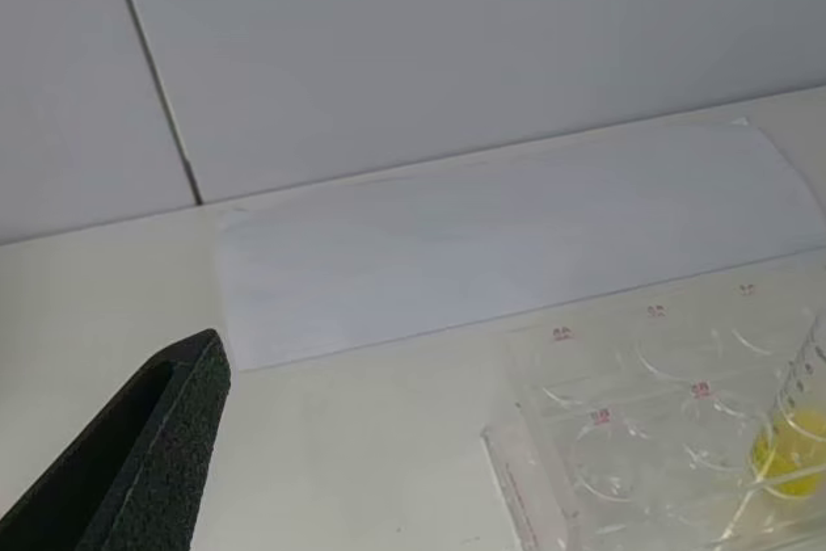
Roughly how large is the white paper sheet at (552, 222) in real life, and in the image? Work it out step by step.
True size ≈ 30.4 cm
Endpoints: (222, 293), (795, 171)
Size in pixels = √((795 - 222)² + (293 - 171)²) = 586 px
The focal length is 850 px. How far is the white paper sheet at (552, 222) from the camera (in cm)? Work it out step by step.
Distance from the camera = focal length · true size / size in pixels = 850 · 30.4 / 586 = 44.1 cm
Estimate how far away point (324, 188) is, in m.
0.442
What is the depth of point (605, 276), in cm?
41.0
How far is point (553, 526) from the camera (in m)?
0.311
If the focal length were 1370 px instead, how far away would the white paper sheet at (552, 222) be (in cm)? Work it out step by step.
Distance from the camera = focal length · true size / size in pixels = 1370 · 30.4 / 586 = 71.1 cm
